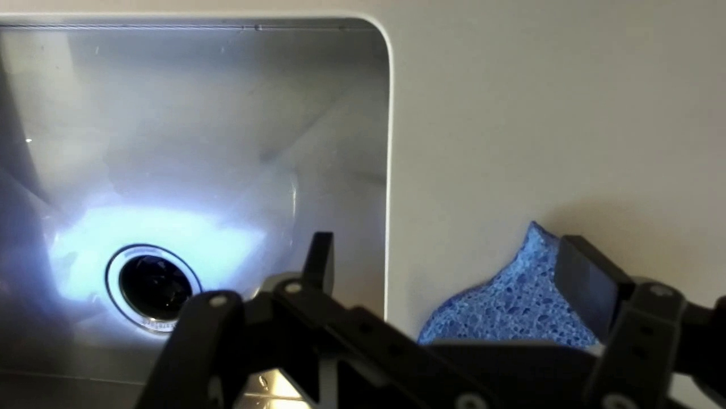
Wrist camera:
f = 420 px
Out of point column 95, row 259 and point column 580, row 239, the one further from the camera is point column 95, row 259.
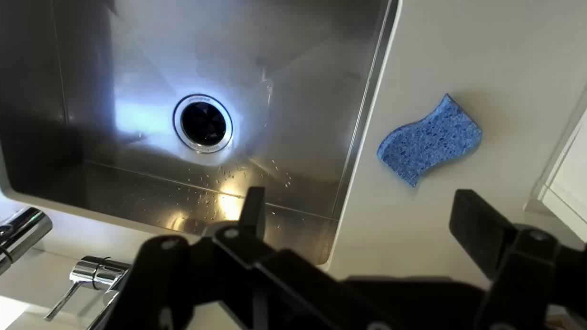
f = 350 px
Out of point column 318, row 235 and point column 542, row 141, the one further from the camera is point column 318, row 235.
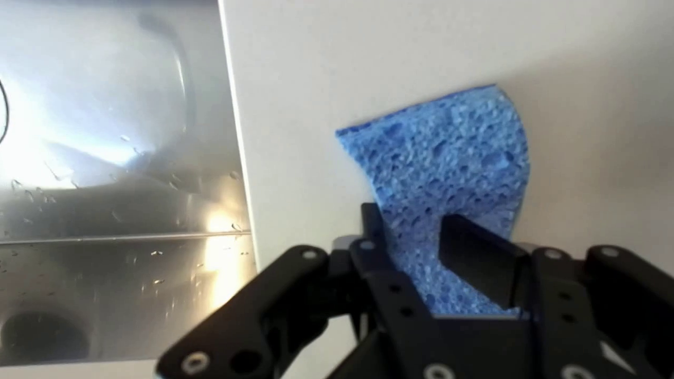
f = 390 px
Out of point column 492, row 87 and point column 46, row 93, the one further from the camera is point column 46, row 93.
